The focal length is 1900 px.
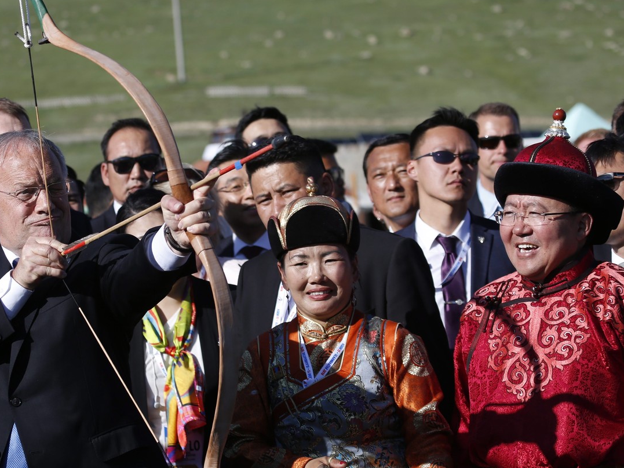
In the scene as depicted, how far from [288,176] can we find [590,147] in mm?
1257

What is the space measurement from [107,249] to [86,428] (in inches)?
29.4

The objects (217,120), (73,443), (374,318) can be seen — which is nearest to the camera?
(73,443)

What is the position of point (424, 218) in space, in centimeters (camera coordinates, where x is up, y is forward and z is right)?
(8, 905, 54)

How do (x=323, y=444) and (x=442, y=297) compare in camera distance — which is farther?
(x=442, y=297)

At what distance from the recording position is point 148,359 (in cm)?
752

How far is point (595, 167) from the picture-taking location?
292 inches

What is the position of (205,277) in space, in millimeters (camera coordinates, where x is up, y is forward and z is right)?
(-203, 8920, -502)

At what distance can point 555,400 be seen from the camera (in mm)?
5631

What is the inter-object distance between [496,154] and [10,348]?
651cm

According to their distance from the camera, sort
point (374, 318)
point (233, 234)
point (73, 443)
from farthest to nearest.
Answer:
point (233, 234) > point (374, 318) > point (73, 443)

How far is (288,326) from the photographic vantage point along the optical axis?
6330 mm

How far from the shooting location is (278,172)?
7.98m

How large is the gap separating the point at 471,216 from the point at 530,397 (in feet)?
11.1

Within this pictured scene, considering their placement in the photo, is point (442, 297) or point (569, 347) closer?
point (569, 347)

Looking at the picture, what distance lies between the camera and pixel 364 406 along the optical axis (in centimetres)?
594

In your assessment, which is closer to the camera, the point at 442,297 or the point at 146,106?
the point at 146,106

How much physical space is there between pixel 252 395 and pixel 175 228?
48.0 inches

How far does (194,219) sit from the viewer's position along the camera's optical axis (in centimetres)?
485

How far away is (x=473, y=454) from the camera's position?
19.8ft

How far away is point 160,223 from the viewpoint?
27.0 ft

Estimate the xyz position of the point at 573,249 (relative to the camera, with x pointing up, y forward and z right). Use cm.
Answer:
(-5, 592, 81)

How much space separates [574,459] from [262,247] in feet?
15.4
